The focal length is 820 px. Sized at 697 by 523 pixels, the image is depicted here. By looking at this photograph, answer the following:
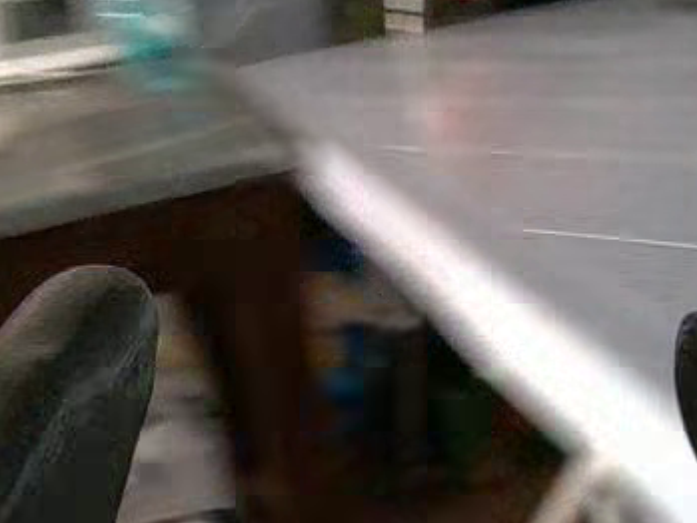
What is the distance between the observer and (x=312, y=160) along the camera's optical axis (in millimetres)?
598

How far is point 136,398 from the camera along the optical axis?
3.69 inches

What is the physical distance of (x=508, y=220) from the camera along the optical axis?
1.340 feet

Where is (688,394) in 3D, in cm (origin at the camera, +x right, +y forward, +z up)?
(4.3, 10.1, -1.7)

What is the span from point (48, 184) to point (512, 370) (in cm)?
36.7

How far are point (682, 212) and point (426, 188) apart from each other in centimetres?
14.0

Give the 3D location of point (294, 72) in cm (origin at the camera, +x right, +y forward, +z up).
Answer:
(-5.3, 80.9, 18.7)

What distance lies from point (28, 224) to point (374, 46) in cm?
45.3

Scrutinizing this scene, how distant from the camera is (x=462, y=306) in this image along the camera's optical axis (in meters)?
0.406

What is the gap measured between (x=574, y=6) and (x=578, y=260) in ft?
2.145

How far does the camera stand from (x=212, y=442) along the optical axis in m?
1.013

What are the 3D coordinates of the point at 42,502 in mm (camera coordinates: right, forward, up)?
(-25, 68, -20)

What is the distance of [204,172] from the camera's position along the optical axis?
22.57 inches

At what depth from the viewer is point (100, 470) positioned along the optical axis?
8.1 cm

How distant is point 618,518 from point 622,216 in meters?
0.451

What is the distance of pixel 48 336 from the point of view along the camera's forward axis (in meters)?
0.080

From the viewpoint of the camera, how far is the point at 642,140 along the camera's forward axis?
0.488m

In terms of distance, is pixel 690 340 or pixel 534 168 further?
pixel 534 168

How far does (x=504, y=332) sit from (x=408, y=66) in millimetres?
454
